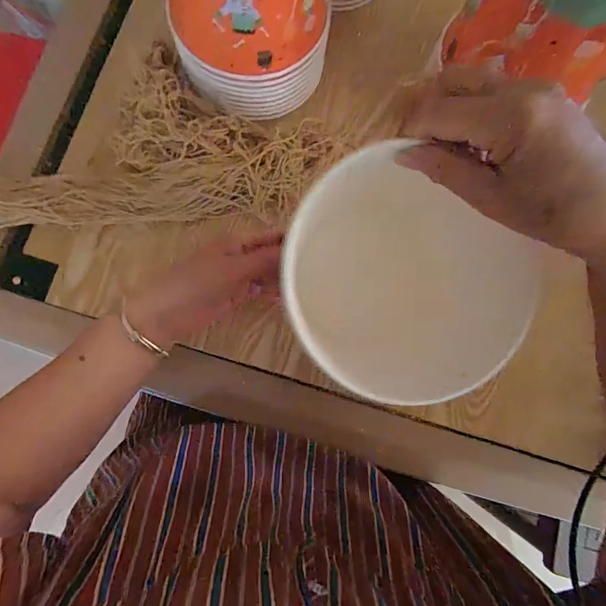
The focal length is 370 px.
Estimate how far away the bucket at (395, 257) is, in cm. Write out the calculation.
Endpoints: (302, 200), (503, 367)
Actual span: about 20.2 cm
Span in pixels = sqrt((503 - 302)^2 + (367 - 200)^2) = 261 px
Depth = focal length * actual span / span in pixels = 370 * 20.2 / 261 = 28.6 cm
